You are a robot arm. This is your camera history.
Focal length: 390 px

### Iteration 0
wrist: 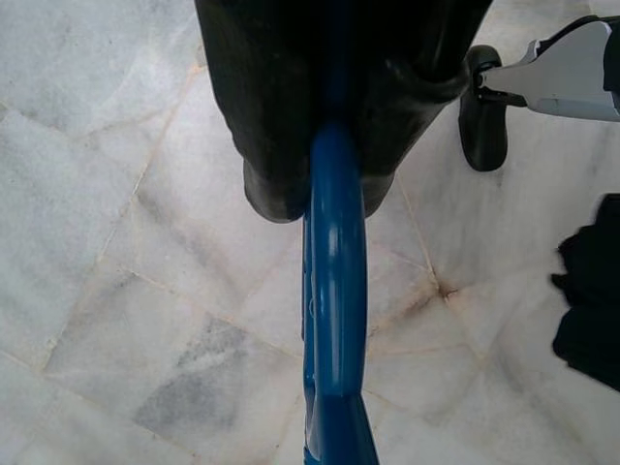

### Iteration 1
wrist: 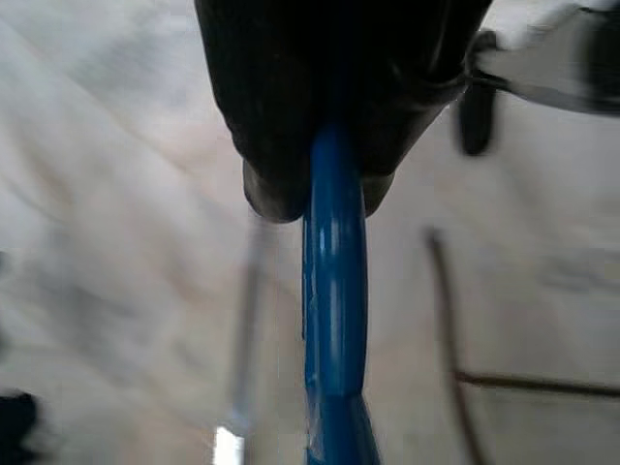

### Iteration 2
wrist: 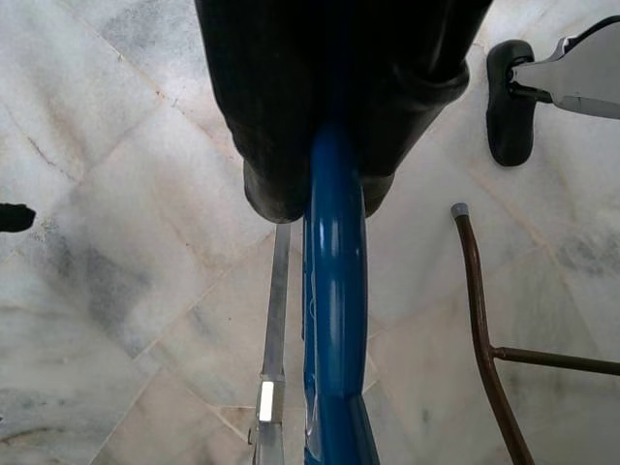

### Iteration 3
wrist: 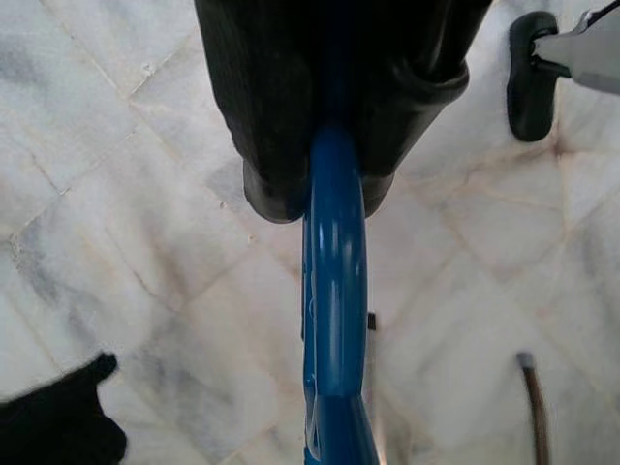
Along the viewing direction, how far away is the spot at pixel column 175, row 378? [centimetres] 68.3 centimeters
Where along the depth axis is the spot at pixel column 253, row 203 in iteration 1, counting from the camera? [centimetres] 9.1 centimeters
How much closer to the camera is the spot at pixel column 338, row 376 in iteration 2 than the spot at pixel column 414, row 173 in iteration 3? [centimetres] 56.0 centimeters
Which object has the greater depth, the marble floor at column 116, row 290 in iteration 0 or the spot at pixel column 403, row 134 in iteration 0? the marble floor at column 116, row 290 in iteration 0
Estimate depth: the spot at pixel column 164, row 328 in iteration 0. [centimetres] 64.7 centimeters
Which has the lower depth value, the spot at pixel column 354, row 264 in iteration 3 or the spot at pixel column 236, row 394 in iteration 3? the spot at pixel column 354, row 264 in iteration 3
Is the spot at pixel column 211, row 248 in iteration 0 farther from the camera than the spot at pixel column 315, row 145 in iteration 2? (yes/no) yes
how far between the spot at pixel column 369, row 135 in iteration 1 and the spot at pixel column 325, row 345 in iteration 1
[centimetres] 3.7 centimeters
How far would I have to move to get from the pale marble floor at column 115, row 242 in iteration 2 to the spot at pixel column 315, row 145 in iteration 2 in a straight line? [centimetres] 62.9 centimeters
